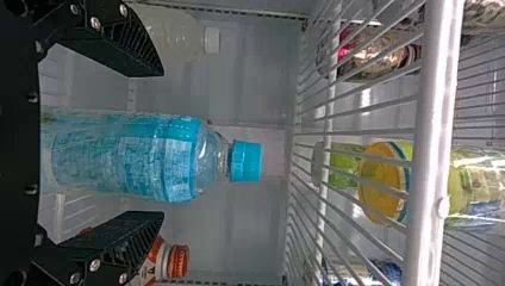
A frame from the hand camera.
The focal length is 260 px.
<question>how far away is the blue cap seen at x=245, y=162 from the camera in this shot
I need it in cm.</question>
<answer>18.5 cm</answer>
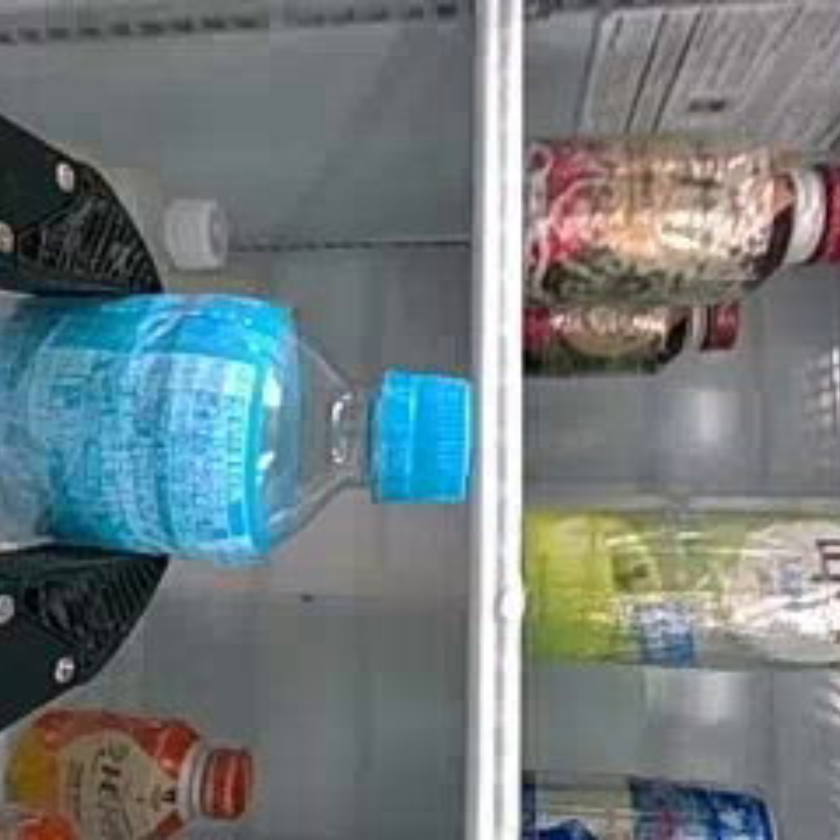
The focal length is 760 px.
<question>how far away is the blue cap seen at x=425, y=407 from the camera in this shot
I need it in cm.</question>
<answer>17.7 cm</answer>
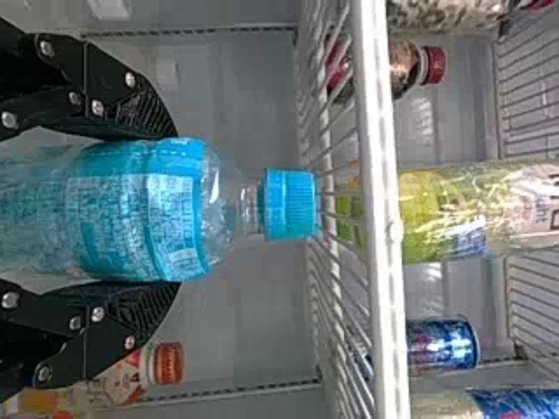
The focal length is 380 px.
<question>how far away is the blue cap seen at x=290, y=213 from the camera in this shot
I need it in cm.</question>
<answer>17.6 cm</answer>
